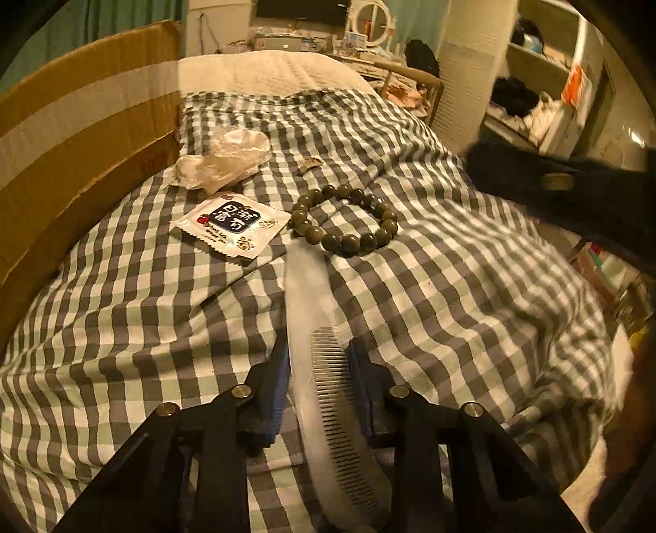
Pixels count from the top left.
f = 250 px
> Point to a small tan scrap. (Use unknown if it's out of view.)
(310, 164)
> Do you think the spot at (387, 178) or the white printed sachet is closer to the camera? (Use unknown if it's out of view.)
the white printed sachet
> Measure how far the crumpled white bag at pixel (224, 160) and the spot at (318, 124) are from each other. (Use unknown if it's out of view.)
around 16.0 cm
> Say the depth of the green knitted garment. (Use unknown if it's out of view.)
unknown
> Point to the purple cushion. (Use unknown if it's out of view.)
unknown
